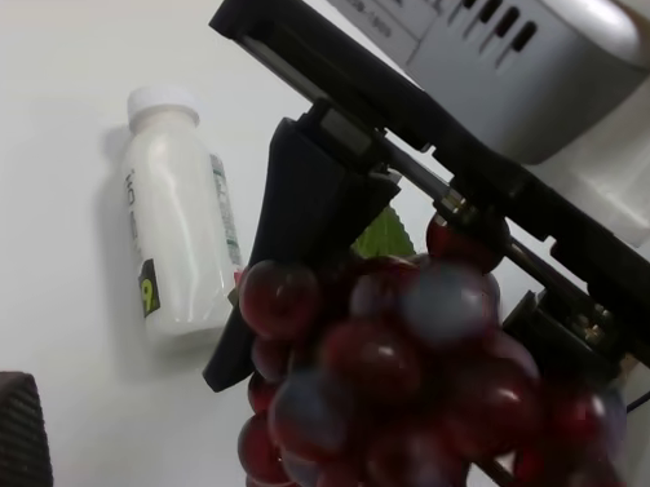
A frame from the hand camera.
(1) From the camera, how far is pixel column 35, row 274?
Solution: 17.7 inches
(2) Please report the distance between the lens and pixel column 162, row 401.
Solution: 17.2 inches
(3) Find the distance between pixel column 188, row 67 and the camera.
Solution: 20.2 inches
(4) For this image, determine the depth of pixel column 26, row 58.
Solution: 19.6 inches
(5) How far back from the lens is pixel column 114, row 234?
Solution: 18.3 inches
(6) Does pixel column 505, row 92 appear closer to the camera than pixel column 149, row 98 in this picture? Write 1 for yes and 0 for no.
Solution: 1
